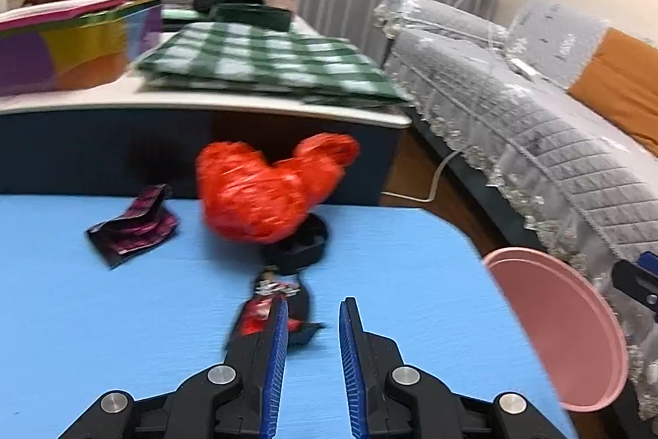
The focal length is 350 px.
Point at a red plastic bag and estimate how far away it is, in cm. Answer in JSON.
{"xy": [252, 201], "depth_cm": 23.9}
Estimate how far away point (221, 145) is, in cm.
26.1
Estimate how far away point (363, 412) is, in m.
0.069
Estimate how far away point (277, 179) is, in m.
0.258
